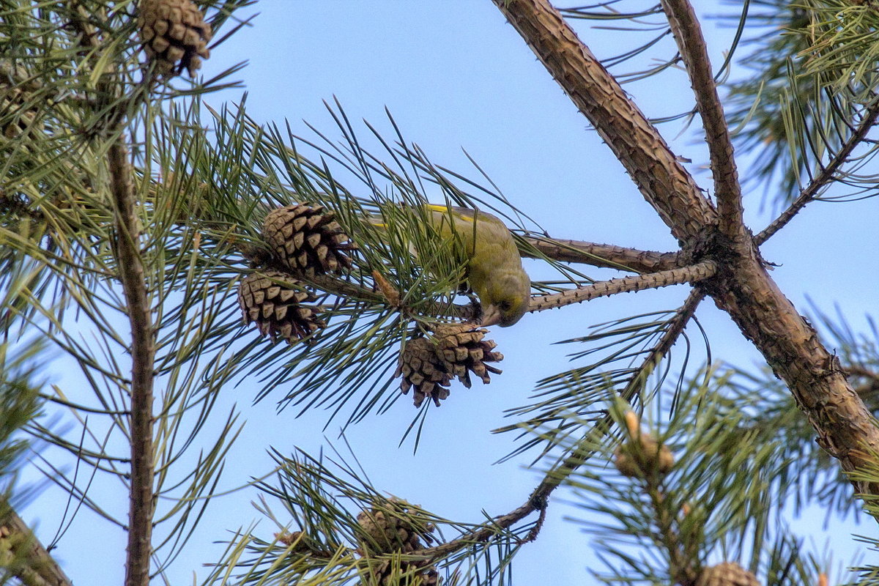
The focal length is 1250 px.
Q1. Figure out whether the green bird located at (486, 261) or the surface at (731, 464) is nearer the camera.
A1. the surface at (731, 464)

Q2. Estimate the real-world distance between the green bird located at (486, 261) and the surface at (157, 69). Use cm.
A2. 38 cm

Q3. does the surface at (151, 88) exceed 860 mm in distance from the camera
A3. no

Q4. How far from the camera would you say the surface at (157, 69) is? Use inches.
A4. 20 in

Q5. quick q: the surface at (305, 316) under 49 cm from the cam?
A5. no

